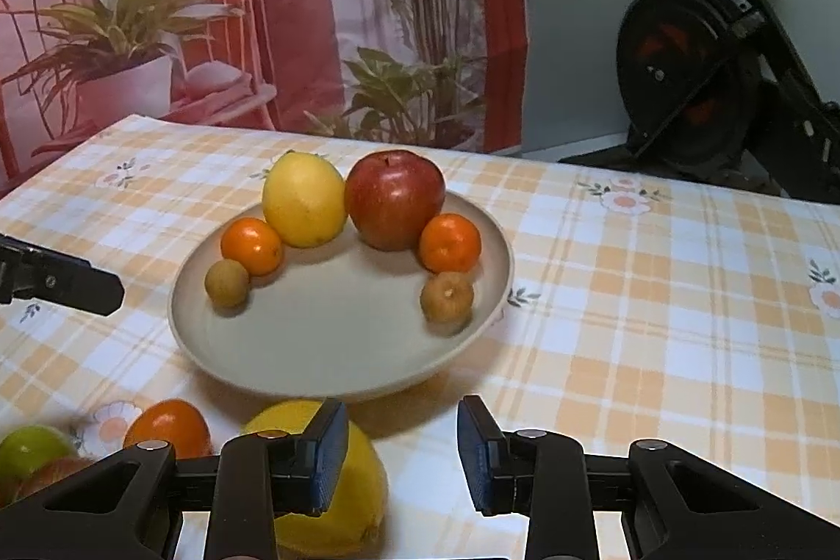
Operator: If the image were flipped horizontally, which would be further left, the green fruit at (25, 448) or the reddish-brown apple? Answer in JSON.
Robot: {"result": "the reddish-brown apple"}
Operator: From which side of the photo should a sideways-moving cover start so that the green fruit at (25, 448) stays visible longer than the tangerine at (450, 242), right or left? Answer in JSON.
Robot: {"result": "right"}
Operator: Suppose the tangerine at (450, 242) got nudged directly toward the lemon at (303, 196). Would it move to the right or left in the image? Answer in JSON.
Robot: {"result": "left"}
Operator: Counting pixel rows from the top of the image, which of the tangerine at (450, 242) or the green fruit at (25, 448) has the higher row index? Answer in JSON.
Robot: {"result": "the green fruit"}
